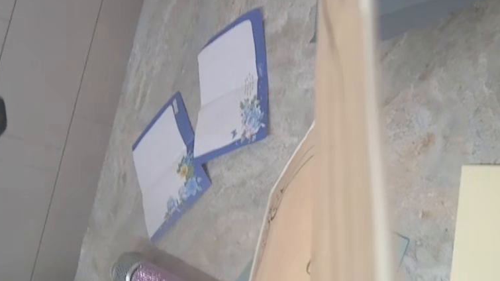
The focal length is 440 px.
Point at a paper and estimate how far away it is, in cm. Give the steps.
Location: (234, 55)
Endpoints: (230, 24), (230, 150)
Apparent span = 150 - 24 = 126 px
True span: about 16.8 cm
Distance = focal length * true span / apparent span = 440 * 16.8 / 126 = 58.7 cm
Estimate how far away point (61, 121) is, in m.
0.75
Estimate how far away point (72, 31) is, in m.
0.75
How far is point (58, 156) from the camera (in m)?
0.75
